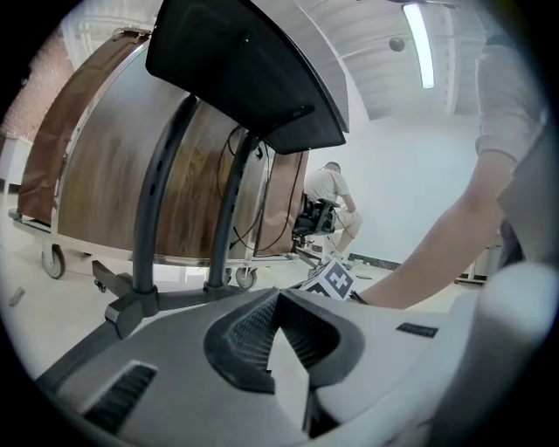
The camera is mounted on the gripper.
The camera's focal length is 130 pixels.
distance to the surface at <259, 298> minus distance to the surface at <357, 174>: -215 centimeters
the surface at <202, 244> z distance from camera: 43 centimeters
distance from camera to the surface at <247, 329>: 7 centimeters
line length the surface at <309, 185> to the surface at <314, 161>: 196 centimeters
